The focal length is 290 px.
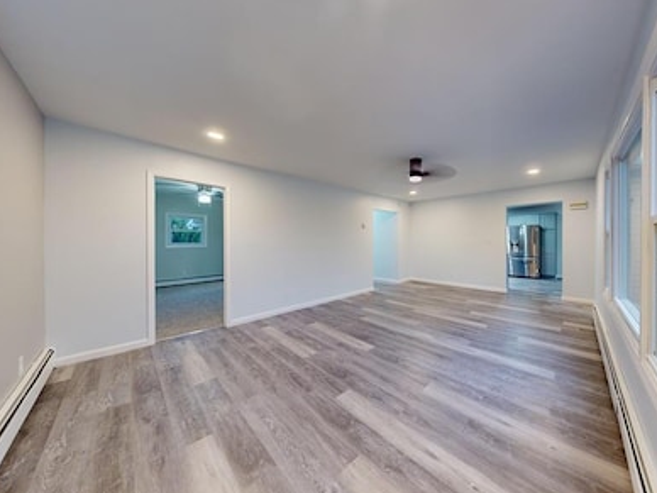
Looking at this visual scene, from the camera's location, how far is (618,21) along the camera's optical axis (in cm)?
122

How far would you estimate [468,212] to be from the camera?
18.9 ft

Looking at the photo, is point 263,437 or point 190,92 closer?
point 263,437

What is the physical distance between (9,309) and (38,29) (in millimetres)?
1668

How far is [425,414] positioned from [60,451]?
2.12 m

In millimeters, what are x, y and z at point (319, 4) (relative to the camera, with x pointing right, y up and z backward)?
(-6, 1143, -1367)

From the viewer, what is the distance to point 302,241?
15.8 feet

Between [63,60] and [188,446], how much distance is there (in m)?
2.46

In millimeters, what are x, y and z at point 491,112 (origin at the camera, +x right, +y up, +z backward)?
(1422, 1129, -2222)

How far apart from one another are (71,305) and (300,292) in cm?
258

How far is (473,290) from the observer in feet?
18.2

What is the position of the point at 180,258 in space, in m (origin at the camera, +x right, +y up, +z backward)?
(-3.33, -0.26, -7.74)

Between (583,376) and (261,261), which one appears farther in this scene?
(261,261)

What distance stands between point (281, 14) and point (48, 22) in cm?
124

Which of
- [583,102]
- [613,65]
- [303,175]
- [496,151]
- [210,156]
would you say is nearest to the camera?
[613,65]

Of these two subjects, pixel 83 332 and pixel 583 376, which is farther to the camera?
pixel 83 332

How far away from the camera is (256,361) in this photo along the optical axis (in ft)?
9.68

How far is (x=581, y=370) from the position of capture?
2.25 meters

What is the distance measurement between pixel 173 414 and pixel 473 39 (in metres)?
2.99

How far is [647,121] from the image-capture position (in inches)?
46.7

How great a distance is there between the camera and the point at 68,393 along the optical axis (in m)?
2.59

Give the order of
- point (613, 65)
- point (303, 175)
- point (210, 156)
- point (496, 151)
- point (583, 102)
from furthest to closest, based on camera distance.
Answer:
point (303, 175), point (210, 156), point (496, 151), point (583, 102), point (613, 65)

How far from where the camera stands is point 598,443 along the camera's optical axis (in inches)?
57.6
